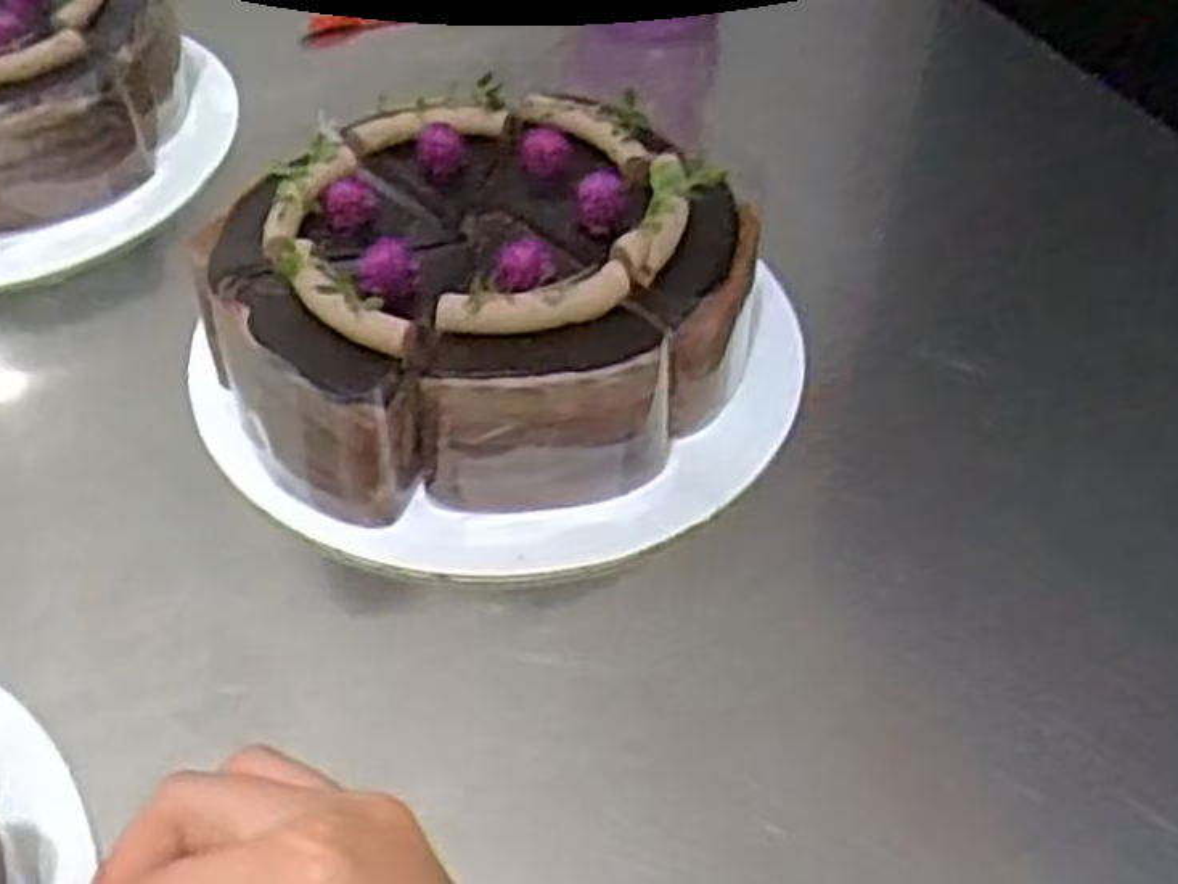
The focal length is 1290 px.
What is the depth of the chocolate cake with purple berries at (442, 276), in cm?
43.2
